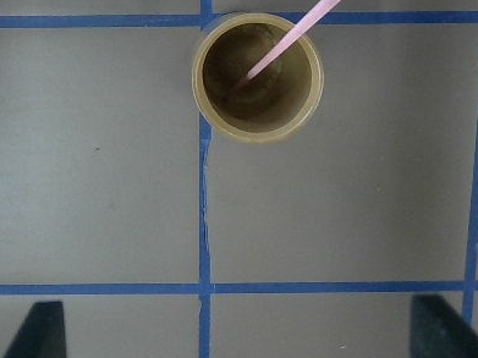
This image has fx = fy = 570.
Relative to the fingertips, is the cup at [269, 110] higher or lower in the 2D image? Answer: higher
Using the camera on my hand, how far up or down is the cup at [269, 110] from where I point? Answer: 0.024 m up
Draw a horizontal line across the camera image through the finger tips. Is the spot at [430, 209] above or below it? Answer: above
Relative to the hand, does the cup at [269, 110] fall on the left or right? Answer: right
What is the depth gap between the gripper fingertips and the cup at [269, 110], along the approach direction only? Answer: around 0.272 m
